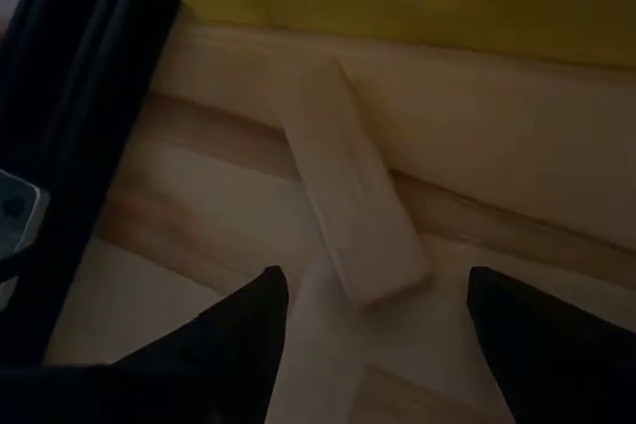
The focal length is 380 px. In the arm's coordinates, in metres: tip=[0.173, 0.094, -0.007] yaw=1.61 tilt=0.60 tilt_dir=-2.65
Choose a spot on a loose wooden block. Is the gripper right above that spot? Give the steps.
Loose wooden block: at (356, 200)
Going straight down, the gripper lands at: (383, 282)
Gap right in the picture ≈ -0.006 m
Gap up in the picture ≈ 0.023 m
Picture right, in the arm's axes = (cos(yaw), sin(yaw)) = (cos(1.61), sin(1.61)) = (-0.039, 0.999)
Picture up, in the arm's axes = (-sin(yaw), cos(yaw)) = (-0.999, -0.039)
Move = gap right × picture right + gap up × picture up = -0.006 × (-0.039, 0.999) + 0.023 × (-0.999, -0.039) = (-0.023, -0.007) m
New position = tip + move = (0.173, 0.094) + (-0.023, -0.007) = (0.150, 0.087) m
Distance to move = √((-0.023)² + (-0.007)²) = 0.024 m
Lined up (within 0.02 m)? 0.024 ≥ 0.02, so no
